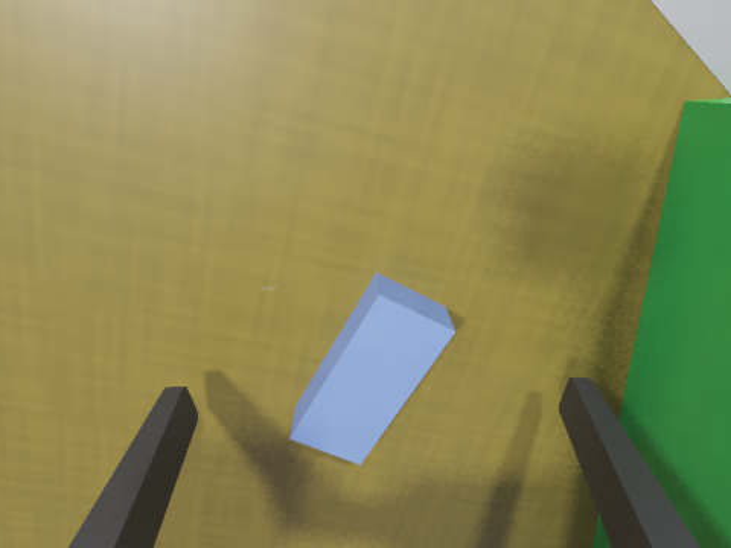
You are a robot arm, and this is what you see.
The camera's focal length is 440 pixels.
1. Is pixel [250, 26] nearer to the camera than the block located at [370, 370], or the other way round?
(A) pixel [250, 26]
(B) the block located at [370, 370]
A
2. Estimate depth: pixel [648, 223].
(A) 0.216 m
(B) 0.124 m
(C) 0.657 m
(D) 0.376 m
B
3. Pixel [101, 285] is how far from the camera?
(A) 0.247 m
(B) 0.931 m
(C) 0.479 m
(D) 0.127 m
D
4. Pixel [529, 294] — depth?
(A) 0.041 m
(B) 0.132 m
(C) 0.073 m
B
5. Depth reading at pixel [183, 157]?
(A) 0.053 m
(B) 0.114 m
B
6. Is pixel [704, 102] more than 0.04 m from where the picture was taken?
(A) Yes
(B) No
A
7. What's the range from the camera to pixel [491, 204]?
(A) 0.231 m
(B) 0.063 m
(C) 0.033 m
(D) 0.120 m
D
